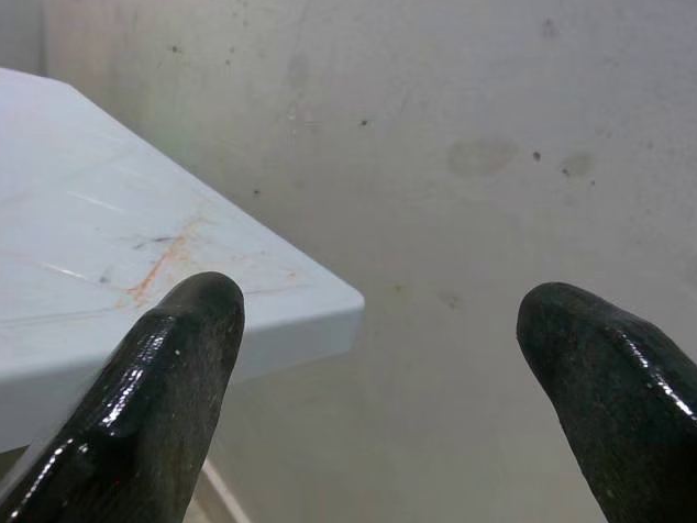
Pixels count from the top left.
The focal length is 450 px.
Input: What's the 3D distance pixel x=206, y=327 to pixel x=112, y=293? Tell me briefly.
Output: 19.0cm or so.
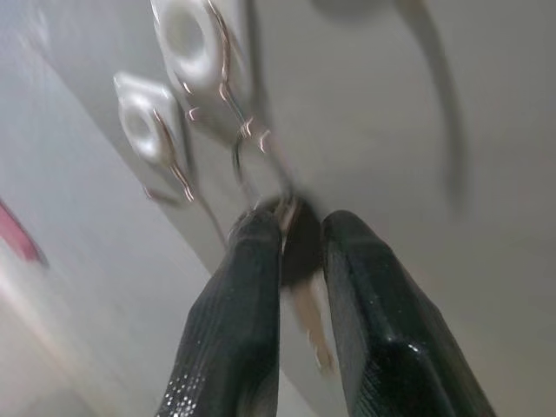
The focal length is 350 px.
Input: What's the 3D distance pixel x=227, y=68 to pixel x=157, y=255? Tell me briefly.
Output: 17.6cm or so.
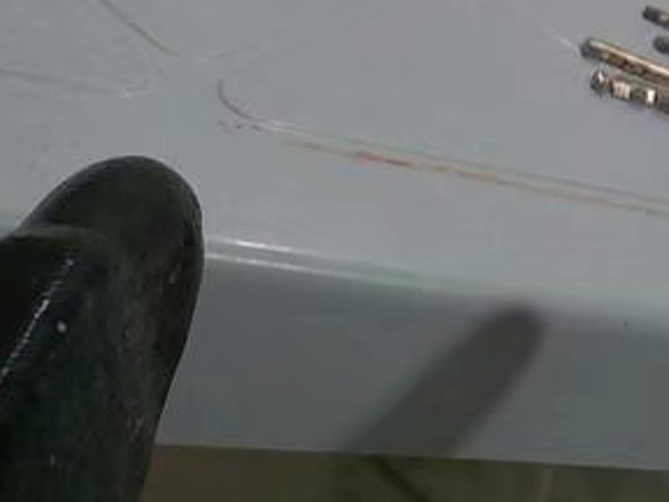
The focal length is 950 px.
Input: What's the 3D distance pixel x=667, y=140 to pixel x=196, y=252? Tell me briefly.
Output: 15.2cm or so.
